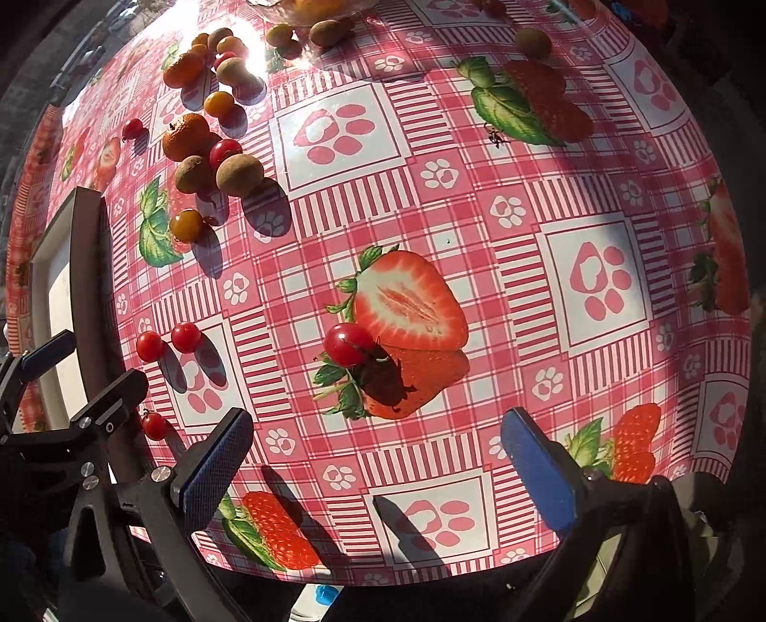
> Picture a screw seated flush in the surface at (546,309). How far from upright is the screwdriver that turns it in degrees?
0
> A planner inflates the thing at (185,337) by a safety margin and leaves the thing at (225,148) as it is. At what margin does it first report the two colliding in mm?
95
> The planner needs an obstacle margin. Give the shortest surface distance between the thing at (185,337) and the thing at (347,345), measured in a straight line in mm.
83
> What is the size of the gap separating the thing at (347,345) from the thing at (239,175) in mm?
89
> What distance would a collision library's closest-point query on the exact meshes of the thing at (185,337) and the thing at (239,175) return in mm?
78
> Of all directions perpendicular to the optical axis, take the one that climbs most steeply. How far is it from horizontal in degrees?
7
